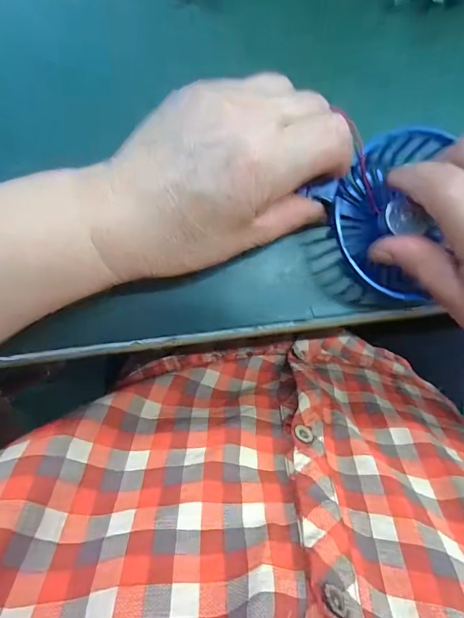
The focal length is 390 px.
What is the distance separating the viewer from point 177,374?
27.7 centimetres

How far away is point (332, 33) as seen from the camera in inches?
9.98

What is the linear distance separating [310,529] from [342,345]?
219mm

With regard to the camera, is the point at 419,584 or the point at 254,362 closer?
the point at 419,584

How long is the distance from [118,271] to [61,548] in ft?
0.423

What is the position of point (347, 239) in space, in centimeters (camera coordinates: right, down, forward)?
(6.9, -4.1, 23.5)

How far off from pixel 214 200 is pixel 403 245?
0.336 feet

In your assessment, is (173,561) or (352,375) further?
(352,375)

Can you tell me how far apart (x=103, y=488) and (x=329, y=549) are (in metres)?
0.116

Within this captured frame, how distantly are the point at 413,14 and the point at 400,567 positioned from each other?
1.027 feet

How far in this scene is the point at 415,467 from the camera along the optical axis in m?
0.235

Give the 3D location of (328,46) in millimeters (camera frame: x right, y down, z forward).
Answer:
(62, -168, 258)

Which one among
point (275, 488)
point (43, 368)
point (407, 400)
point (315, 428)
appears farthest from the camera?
point (43, 368)

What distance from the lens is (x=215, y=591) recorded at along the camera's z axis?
15.8cm

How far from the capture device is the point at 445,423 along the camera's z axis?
282mm

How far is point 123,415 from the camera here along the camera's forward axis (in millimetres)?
236

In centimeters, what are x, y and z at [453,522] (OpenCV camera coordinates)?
(11.7, 11.3, 20.2)

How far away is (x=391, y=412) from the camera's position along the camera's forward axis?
11.00 inches

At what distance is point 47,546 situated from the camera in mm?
170

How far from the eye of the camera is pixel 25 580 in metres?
0.157

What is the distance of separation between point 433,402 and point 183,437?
0.667 ft

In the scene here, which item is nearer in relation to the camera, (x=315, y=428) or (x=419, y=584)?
(x=419, y=584)

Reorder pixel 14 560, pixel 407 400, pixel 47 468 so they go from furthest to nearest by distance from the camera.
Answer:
1. pixel 407 400
2. pixel 47 468
3. pixel 14 560
